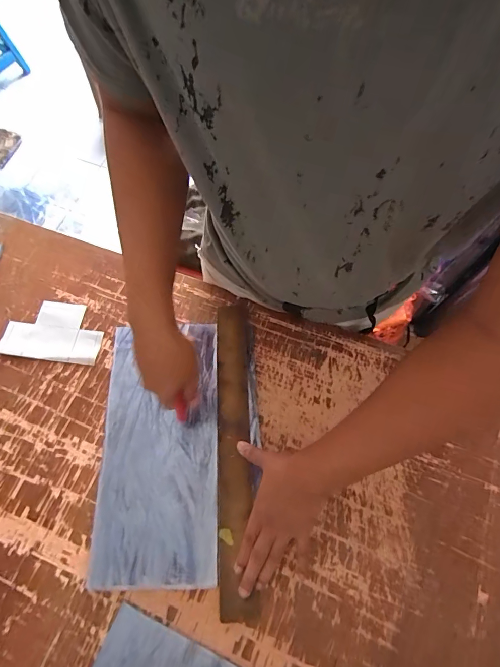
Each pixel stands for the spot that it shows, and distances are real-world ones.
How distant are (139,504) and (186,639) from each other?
0.563 feet

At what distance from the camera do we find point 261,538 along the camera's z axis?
0.464 meters

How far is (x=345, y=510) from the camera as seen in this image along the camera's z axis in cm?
51.1

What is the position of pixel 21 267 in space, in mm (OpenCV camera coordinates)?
(-428, -123, 686)

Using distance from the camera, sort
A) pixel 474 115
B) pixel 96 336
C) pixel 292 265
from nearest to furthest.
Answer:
pixel 474 115 < pixel 292 265 < pixel 96 336

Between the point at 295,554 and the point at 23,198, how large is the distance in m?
2.156

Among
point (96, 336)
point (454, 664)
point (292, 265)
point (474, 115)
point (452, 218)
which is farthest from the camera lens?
point (96, 336)

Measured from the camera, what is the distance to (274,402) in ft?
1.883

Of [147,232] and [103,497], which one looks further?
[103,497]

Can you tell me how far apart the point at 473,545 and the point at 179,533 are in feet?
1.305

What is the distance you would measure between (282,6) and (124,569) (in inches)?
23.40

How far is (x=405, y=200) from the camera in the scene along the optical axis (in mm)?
259

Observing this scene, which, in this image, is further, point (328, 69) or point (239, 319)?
point (239, 319)

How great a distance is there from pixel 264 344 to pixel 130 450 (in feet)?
0.860

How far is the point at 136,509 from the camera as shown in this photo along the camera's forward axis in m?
0.511

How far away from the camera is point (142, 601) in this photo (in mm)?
474

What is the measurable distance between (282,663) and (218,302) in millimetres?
510

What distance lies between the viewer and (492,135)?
0.632 ft

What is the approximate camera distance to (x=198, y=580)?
1.567 ft

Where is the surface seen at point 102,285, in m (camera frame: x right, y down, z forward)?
(-0.268, -0.087, 0.665)

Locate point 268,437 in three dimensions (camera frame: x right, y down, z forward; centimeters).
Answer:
(2.8, 15.7, 55.0)

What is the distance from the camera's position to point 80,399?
0.585 metres
